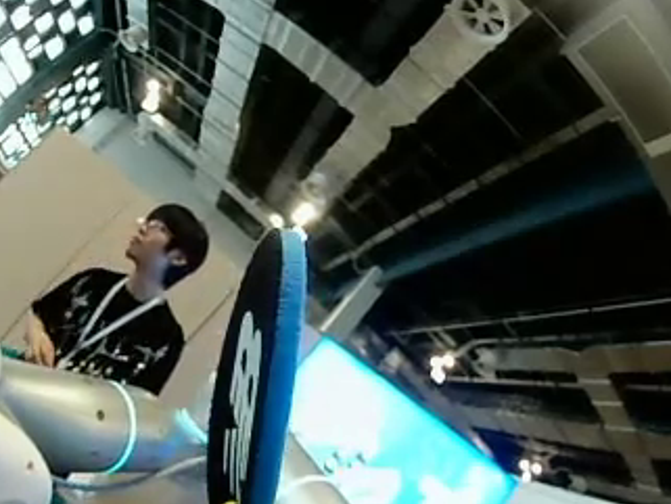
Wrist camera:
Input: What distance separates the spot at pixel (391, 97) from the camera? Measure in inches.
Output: About 190.3 inches.
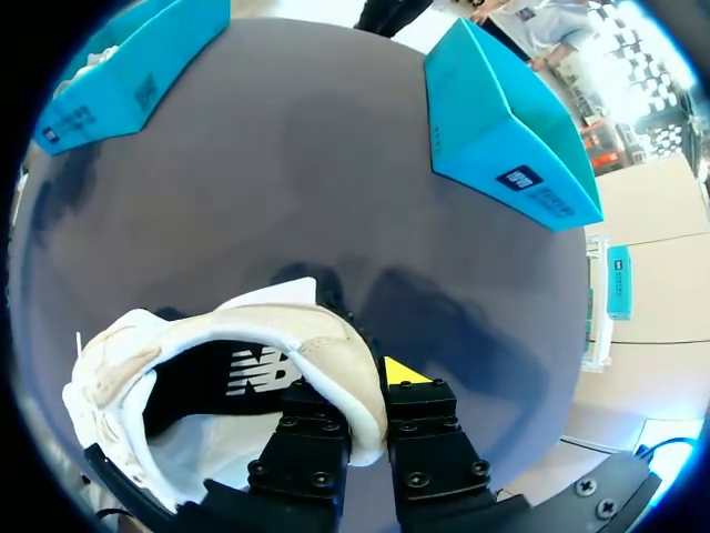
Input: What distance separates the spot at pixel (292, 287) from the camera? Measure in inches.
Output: About 5.4 inches.
